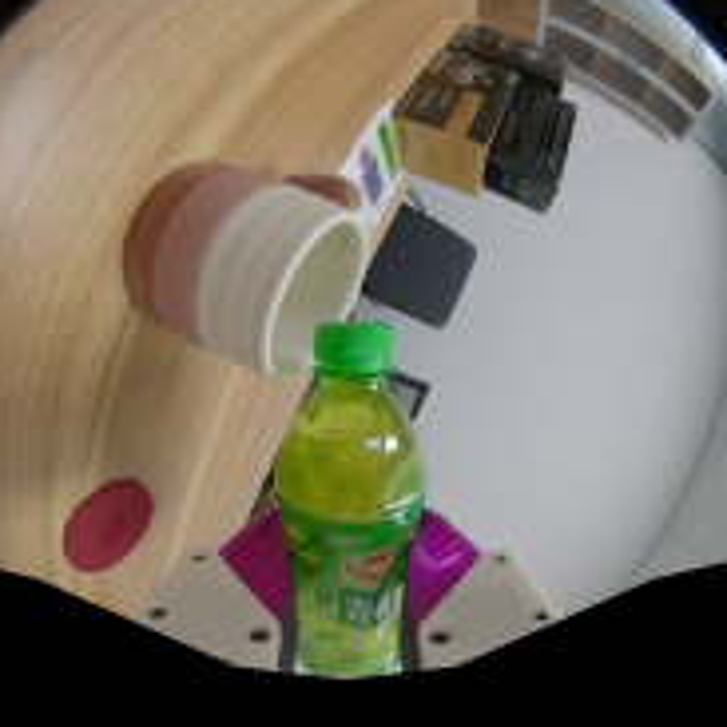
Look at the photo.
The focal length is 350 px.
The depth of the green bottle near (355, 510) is 0.093 metres.
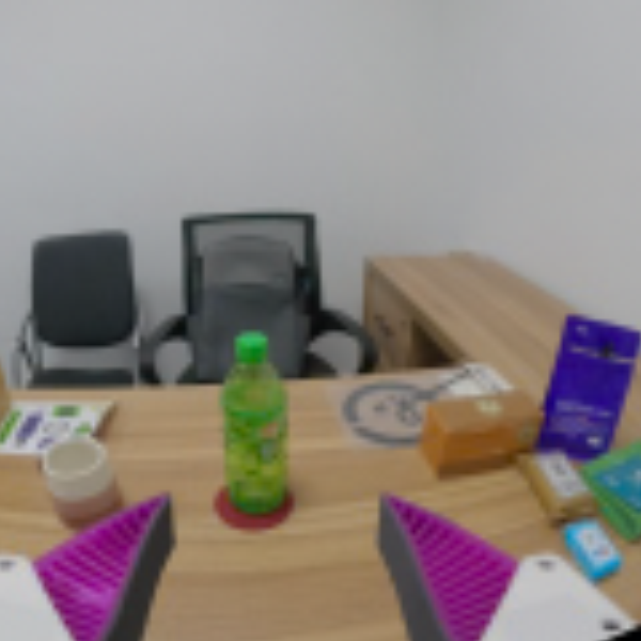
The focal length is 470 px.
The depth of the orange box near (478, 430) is 0.529 metres.
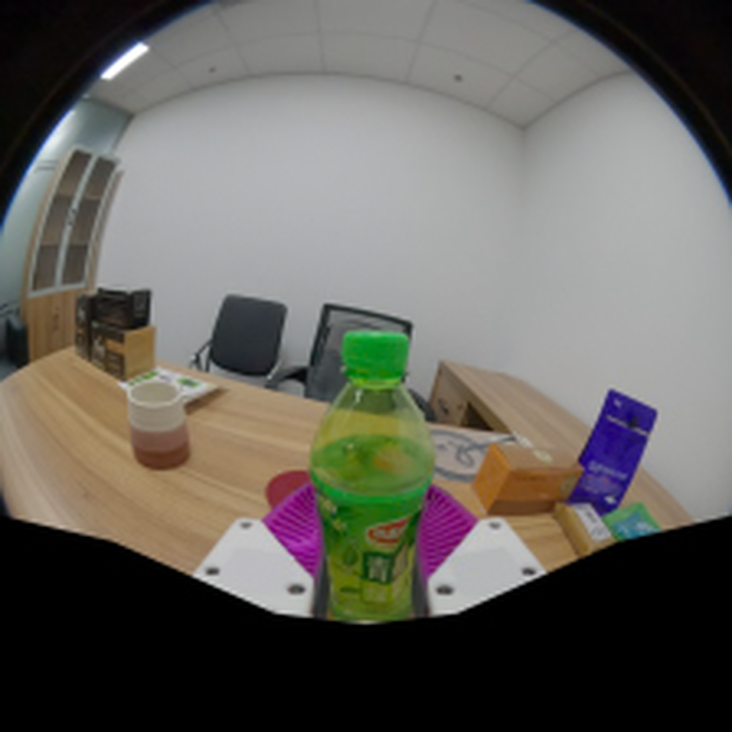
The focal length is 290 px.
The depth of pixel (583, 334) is 0.896 metres.
